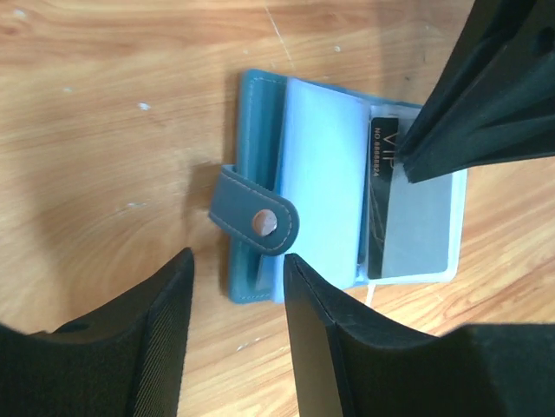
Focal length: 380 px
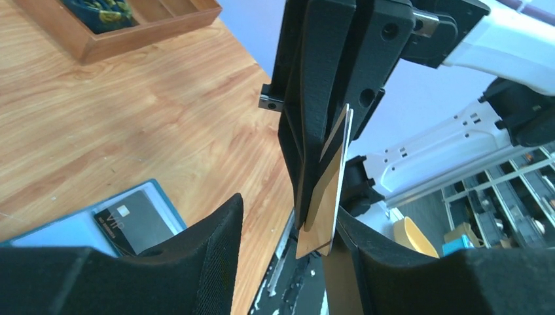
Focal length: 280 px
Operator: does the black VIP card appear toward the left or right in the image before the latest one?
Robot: right
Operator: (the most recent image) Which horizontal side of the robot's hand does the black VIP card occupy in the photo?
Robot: left
